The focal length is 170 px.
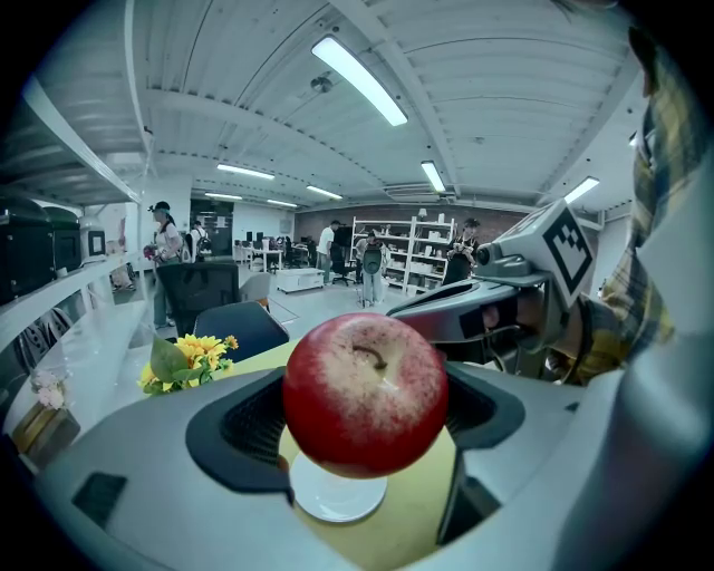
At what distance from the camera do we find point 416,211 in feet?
13.978

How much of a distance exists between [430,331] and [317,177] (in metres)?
4.968

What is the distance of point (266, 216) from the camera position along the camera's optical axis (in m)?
5.199

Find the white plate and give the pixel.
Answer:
[336, 496]

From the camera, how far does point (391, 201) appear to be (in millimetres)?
4580

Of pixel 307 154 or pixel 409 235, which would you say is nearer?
pixel 307 154

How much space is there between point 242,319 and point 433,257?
160.58 inches

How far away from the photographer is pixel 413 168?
304.3cm

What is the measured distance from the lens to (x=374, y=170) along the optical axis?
339.5cm

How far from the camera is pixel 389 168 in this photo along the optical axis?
3217 millimetres

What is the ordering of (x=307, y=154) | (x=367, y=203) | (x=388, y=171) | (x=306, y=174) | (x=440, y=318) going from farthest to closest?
(x=367, y=203), (x=306, y=174), (x=388, y=171), (x=307, y=154), (x=440, y=318)

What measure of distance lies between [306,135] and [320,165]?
113.9 centimetres

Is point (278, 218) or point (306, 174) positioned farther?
point (278, 218)

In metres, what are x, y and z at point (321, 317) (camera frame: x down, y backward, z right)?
(0.506, -2.541, -0.571)

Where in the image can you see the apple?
[366, 389]

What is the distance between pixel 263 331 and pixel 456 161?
366.2cm

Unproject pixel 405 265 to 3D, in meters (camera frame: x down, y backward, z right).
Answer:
(-0.502, -4.428, 1.256)

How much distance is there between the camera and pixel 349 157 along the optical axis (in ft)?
9.648

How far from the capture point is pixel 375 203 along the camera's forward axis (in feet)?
15.648
